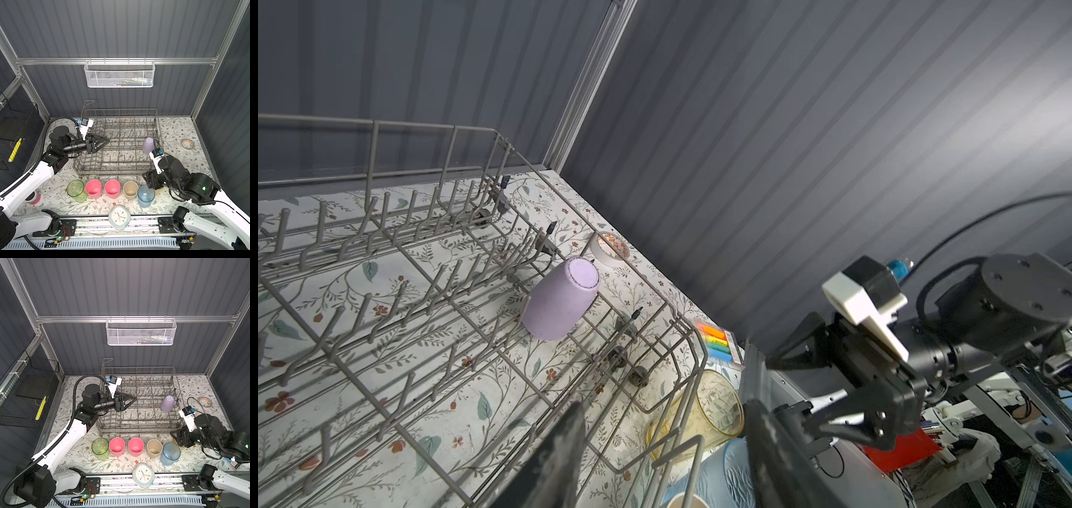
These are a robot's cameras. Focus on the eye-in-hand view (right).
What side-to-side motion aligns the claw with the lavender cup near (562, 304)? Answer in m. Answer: 0.129 meters to the left.
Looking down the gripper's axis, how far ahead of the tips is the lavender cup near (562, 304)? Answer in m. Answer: Around 0.242 meters.
